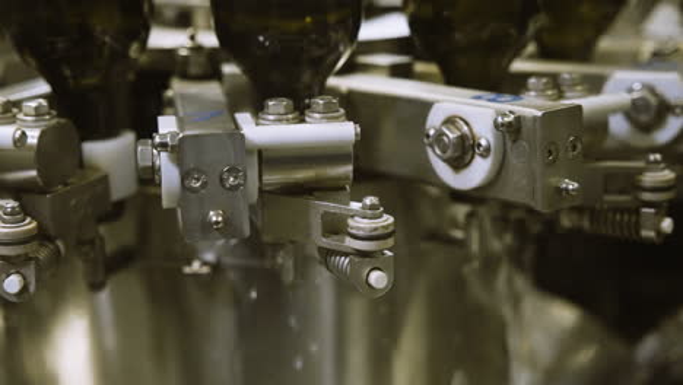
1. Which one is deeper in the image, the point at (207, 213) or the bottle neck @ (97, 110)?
I think the bottle neck @ (97, 110).
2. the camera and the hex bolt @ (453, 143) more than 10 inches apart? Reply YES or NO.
YES.
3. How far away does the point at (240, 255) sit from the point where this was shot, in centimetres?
Around 58.3 centimetres.
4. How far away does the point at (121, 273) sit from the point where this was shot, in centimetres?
I'd estimate 59.3 centimetres.
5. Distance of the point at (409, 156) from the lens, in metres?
0.561 metres or so.
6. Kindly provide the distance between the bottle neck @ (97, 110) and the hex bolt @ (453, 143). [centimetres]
About 15.3 centimetres, straight-line.
